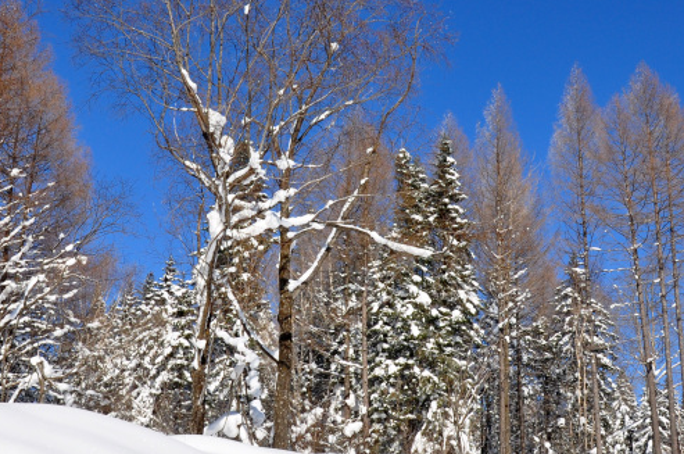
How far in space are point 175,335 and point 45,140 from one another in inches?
170

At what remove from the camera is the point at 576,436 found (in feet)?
113

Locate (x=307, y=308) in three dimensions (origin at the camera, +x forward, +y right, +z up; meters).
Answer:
(18.41, -0.88, -2.03)

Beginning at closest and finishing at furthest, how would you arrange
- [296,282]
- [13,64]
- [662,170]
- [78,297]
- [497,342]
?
[296,282]
[13,64]
[78,297]
[662,170]
[497,342]

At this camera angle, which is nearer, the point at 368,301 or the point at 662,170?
the point at 662,170

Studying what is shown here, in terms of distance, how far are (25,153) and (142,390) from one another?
575 centimetres

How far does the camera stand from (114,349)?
51.0ft

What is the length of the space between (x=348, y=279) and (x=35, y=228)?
1413 cm

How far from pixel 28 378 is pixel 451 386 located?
1371 centimetres

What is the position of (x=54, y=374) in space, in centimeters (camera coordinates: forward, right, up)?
(1149, -455, -233)

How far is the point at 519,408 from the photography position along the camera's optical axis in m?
28.8

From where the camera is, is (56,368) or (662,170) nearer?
(56,368)

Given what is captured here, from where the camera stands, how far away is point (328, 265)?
2029 cm

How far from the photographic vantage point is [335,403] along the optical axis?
816 inches

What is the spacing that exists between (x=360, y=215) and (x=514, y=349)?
15550 mm

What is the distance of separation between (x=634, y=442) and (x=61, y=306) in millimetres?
39007

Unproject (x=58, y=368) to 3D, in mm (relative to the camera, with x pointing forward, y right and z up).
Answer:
(12466, -4868, -2434)

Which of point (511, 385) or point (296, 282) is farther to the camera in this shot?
point (511, 385)

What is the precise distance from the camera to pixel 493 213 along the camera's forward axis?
20.7m

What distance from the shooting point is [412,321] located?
70.8ft

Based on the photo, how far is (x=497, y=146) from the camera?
21.8 m

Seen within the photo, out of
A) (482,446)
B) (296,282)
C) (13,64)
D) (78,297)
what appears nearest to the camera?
(296,282)

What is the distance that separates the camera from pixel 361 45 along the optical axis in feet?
33.4
